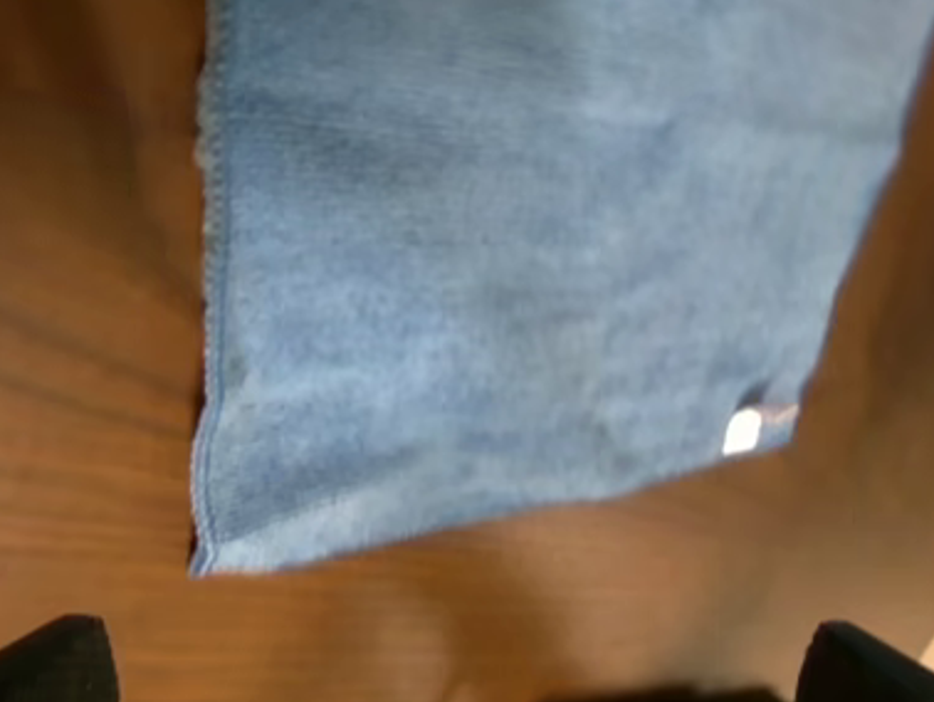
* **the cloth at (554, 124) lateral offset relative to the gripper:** Right by 1.2 inches.
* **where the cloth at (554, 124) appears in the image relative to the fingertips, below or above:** Above.
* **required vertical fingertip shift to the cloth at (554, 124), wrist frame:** Up by 1.5 inches.
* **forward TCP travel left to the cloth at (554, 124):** 6.2 inches.
